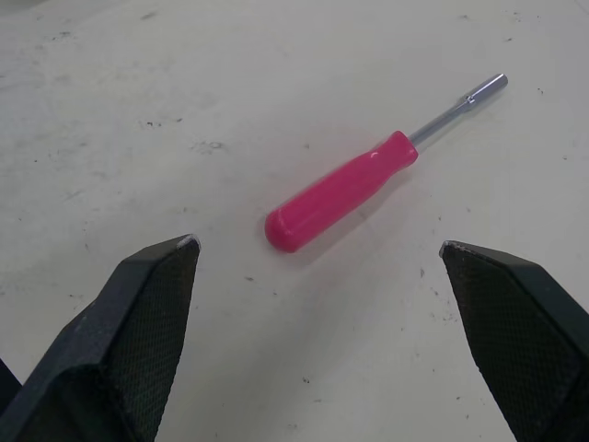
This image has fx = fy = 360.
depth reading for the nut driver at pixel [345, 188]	165 mm
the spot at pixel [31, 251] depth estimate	150 mm
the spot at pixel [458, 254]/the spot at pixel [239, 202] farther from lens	The spot at pixel [239, 202]
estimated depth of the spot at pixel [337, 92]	194 mm
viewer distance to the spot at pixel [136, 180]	165 mm
